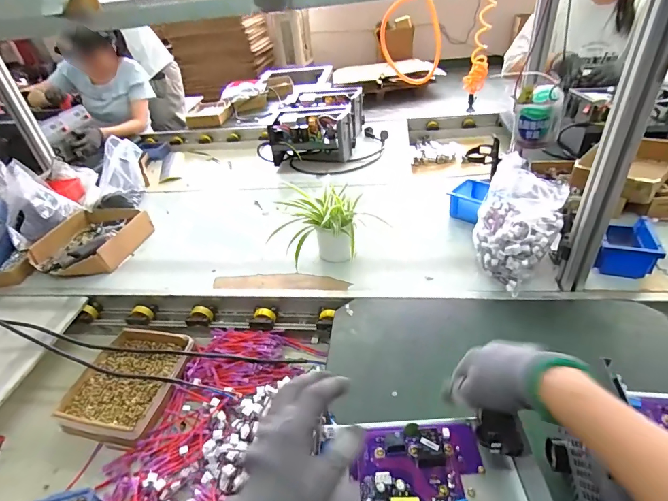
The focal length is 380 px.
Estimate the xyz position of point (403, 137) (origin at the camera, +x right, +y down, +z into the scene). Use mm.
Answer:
(271, -441, 1488)

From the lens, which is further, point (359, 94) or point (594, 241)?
point (359, 94)

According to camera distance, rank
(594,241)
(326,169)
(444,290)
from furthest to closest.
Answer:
(326,169)
(444,290)
(594,241)

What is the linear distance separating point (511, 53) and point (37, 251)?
182.2 centimetres

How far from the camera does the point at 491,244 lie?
76.2 centimetres

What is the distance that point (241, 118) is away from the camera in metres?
1.882

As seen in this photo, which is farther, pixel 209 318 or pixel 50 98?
pixel 50 98

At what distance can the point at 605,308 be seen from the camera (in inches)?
27.32

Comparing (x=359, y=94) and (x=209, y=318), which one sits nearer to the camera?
(x=209, y=318)

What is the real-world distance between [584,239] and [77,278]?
114.2 centimetres

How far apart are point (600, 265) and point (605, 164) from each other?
0.827 feet

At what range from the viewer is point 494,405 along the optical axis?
0.362 meters

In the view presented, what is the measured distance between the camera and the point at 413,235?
3.055 feet

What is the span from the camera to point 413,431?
40.2cm

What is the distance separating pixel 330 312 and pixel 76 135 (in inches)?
59.56

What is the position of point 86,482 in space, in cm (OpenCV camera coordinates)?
(-42.6, 39.9, 65.4)

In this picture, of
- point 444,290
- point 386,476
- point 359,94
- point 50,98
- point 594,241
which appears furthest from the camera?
point 50,98

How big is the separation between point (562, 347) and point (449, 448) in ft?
1.124

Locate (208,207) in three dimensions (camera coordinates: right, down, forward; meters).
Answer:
(-0.402, -0.136, 1.216)

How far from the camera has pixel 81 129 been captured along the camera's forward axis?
166.0 cm

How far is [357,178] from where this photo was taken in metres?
1.288

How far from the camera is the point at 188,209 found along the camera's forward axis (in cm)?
122.0

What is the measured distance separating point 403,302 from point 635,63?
513mm
